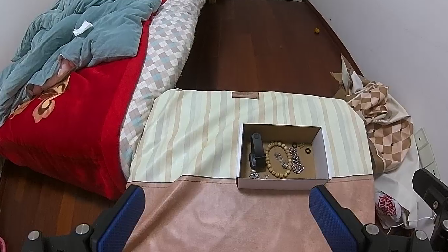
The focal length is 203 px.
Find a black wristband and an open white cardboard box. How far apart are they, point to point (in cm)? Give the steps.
Black wristband: at (256, 154), depth ≈ 40.3 cm
Open white cardboard box: at (274, 184), depth ≈ 37.3 cm
Offset across the image ≈ 6.6 cm
Depth offset = 40.3 - 37.3 = 3.0 cm
Total distance = √(offset across the image² + depth offset²) = √(6.6² + 3.0²) = 7.2 cm
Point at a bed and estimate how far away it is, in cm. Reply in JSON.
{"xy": [70, 88], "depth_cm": 55.5}
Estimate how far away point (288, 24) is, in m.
1.642
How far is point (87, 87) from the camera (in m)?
0.539
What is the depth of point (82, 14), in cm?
73.1
